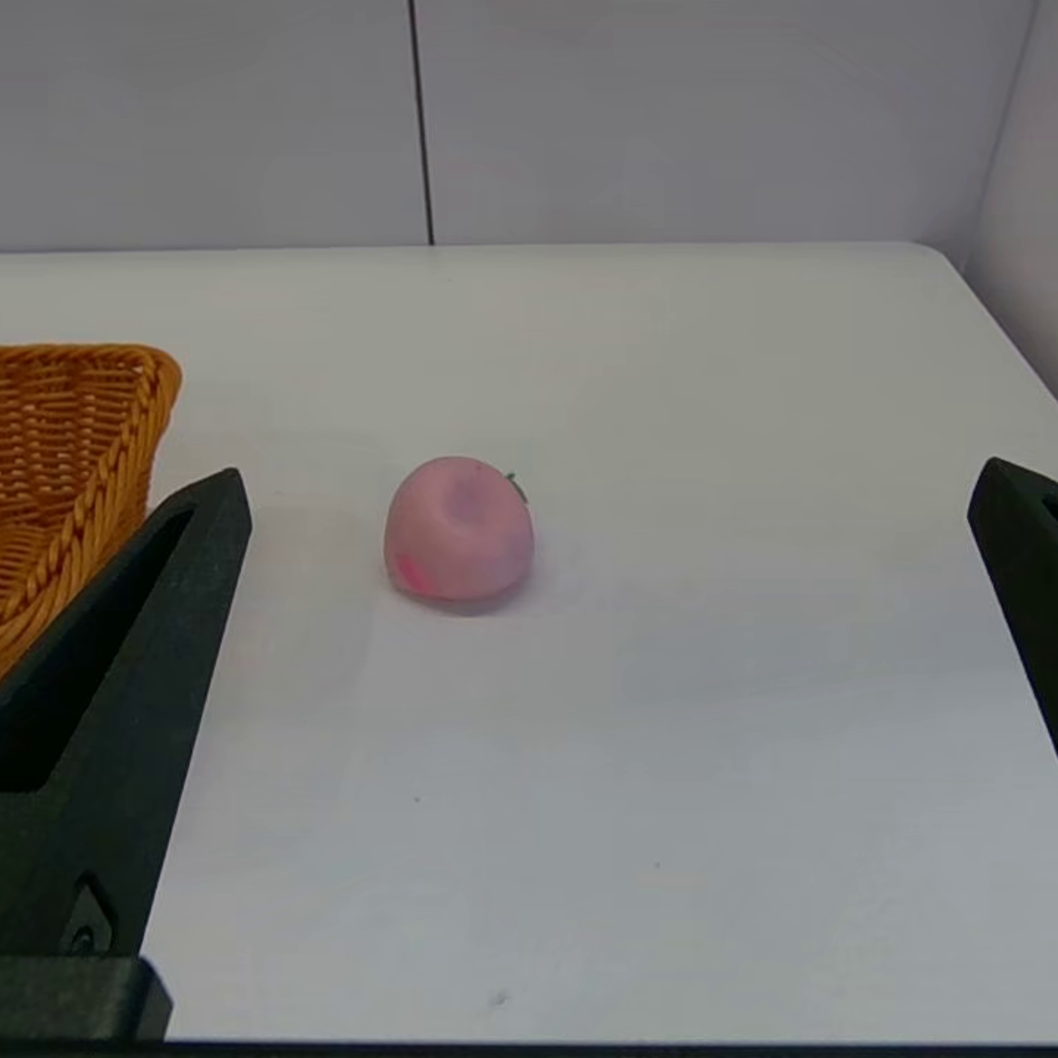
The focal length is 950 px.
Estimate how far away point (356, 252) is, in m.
0.677
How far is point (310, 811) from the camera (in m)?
0.320
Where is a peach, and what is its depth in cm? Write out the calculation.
Location: (456, 541)
Edge pixels: (387, 528), (532, 528)
Size in the image = 532 − 387 = 145 px
Physical size ≈ 5.8 cm
Distance = focal length × physical size / size in the image = 950 × 5.8 / 145 = 38.0 cm
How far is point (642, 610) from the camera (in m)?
0.387
